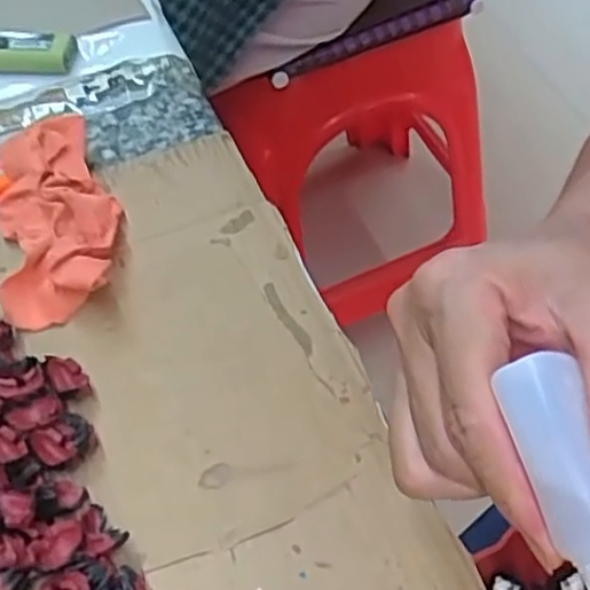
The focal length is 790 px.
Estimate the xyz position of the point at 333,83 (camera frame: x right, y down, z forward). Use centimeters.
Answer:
(4.2, -21.2, 81.2)

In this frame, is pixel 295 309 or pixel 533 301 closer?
pixel 533 301

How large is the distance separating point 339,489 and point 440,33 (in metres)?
0.67

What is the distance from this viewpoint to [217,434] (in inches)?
11.46

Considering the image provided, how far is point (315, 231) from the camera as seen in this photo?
1.30 metres

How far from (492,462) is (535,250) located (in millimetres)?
63

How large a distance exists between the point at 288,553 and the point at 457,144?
75.7 centimetres

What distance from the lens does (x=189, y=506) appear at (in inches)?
10.92

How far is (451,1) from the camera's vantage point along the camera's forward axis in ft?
2.65

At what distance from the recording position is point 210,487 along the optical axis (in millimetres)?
281

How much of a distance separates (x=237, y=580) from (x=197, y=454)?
0.05m

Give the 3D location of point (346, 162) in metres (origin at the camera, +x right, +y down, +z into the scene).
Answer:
(0.091, -0.225, 1.361)

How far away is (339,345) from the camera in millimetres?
312

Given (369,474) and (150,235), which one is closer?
(369,474)

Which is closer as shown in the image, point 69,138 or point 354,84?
point 69,138

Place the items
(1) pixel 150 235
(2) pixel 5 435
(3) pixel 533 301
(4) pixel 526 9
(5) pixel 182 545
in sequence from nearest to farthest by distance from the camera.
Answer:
(3) pixel 533 301, (5) pixel 182 545, (2) pixel 5 435, (1) pixel 150 235, (4) pixel 526 9

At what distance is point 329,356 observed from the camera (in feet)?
1.01

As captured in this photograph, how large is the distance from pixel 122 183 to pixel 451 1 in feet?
1.82

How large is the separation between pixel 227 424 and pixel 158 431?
0.03 m

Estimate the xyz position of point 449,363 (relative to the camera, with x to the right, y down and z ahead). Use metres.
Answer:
(0.040, 0.018, 0.201)

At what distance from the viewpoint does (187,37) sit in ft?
2.25

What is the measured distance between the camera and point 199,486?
281 mm

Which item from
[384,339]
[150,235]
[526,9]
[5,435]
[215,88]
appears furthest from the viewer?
[526,9]
